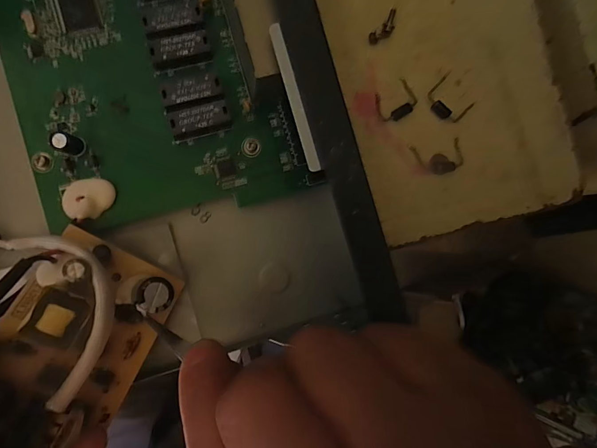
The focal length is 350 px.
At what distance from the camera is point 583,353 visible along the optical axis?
0.698 metres

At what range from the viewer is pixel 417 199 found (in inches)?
6.92

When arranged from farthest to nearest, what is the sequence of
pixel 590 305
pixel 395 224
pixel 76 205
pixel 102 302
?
pixel 590 305
pixel 395 224
pixel 76 205
pixel 102 302

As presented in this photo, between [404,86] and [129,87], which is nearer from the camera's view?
[129,87]

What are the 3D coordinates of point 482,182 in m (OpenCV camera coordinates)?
(0.090, -0.020, 0.179)

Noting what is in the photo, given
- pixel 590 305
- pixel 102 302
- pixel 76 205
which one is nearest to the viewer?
pixel 102 302

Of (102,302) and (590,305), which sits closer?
(102,302)

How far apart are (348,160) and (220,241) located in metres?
0.071

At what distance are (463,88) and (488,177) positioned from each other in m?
0.046

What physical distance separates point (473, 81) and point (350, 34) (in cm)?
6.5

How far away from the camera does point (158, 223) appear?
15.4 centimetres

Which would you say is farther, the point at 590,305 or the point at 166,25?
the point at 590,305

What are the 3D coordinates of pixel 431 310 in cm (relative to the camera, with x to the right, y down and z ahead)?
(28.5, 18.7, 77.9)

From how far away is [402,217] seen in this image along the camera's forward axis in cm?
17.4

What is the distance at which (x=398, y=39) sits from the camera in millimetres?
177

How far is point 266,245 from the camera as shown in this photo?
164 mm

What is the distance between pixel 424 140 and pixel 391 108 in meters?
0.022

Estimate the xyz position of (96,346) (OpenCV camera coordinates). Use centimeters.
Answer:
(-6.7, 4.1, 11.3)

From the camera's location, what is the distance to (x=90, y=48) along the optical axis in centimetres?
14.5

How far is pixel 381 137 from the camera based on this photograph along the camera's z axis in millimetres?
174

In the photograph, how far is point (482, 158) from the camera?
0.178m

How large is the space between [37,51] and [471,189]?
0.204 m
